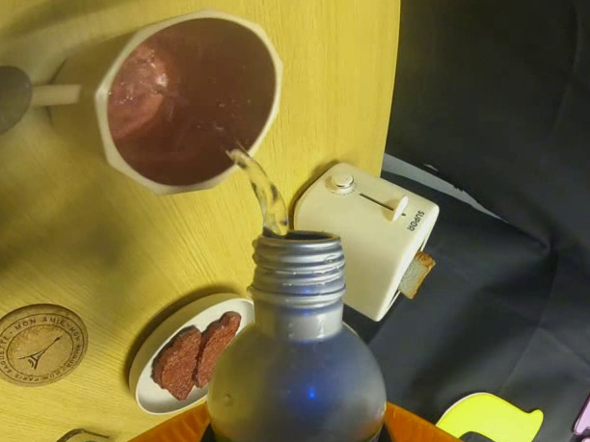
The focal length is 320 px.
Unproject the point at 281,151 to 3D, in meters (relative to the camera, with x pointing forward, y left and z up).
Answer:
(0.332, 0.014, 0.086)

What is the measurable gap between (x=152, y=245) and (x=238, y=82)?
0.555 ft

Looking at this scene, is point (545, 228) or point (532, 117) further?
point (545, 228)

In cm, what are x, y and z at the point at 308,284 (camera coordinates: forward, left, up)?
(8.6, -0.4, -2.0)

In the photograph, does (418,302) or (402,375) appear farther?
(418,302)

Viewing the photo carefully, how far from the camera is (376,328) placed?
63.9 centimetres

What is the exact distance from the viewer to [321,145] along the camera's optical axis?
0.389m

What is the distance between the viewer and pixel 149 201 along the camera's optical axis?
0.223 m

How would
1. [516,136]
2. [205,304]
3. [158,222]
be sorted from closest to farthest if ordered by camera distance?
[158,222] < [205,304] < [516,136]

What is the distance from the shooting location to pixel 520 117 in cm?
63.5

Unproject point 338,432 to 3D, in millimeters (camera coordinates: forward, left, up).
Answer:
(73, -13, -72)

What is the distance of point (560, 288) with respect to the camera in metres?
0.695

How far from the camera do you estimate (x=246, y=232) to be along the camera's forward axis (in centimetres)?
34.7

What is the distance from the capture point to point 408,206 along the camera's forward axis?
35.7 centimetres

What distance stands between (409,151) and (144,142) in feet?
3.067

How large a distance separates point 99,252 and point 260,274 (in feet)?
0.563

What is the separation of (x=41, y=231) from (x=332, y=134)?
343 mm

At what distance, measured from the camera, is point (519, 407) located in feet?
1.591

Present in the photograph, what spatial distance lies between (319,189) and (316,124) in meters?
0.092

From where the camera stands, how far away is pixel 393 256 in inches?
13.32

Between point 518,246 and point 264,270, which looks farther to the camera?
point 518,246

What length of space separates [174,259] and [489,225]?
2.961 ft

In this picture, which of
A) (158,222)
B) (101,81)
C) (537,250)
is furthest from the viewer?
(537,250)
